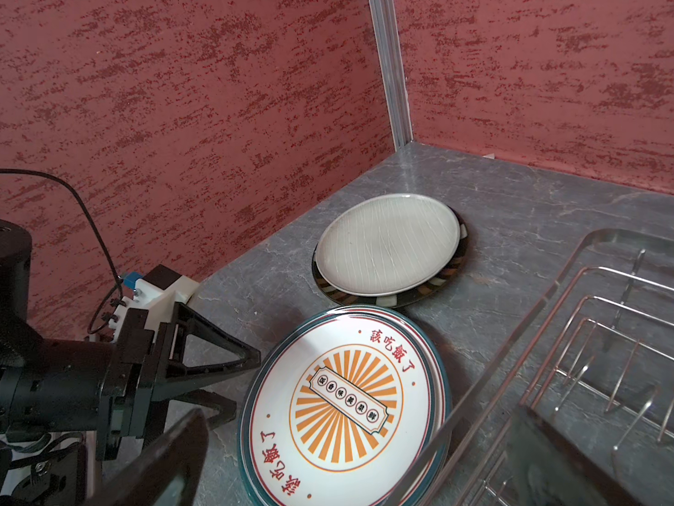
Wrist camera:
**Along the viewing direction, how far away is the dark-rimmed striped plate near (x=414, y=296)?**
36.0 centimetres

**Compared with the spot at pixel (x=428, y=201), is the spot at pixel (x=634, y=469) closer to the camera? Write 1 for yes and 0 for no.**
1

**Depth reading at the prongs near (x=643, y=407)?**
23.3 centimetres

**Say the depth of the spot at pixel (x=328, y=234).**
48.8 centimetres

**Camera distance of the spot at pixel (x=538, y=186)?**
46.5 centimetres

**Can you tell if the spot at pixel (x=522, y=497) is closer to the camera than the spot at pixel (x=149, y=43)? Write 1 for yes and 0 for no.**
1

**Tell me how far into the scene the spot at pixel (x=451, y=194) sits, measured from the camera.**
52.1 centimetres

